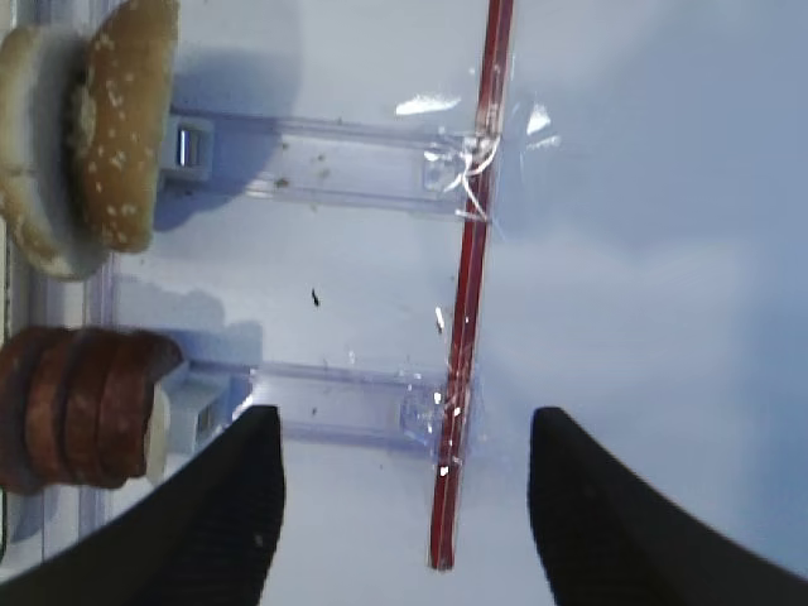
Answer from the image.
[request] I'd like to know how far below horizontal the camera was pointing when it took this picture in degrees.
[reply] approximately 80 deg
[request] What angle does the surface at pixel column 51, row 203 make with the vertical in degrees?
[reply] approximately 3 deg
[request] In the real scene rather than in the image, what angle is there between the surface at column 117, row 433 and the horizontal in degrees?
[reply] approximately 19 deg
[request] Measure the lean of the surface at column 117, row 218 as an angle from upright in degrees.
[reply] approximately 48 deg
